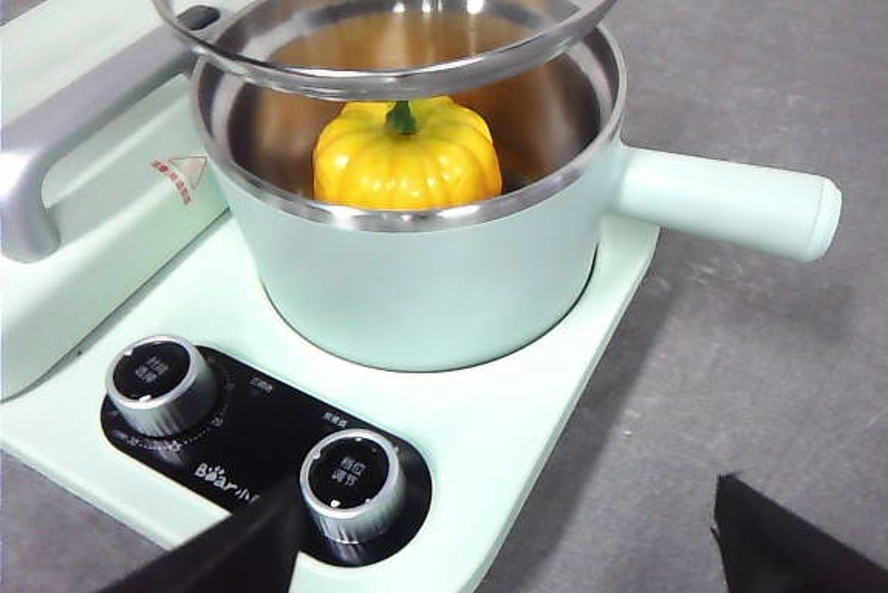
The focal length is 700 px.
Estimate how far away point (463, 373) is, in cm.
28.0
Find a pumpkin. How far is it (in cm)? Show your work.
Pixel: (407, 154)
Opposite edges: (312, 161), (496, 148)
Apparent size = √((496 − 312)² + (161 − 148)²) = 184 px
True size ≈ 7.7 cm
Distance = focal length × true size / apparent size = 700 × 7.7 / 184 = 29.3 cm
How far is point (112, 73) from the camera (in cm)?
27.5
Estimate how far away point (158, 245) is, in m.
0.299
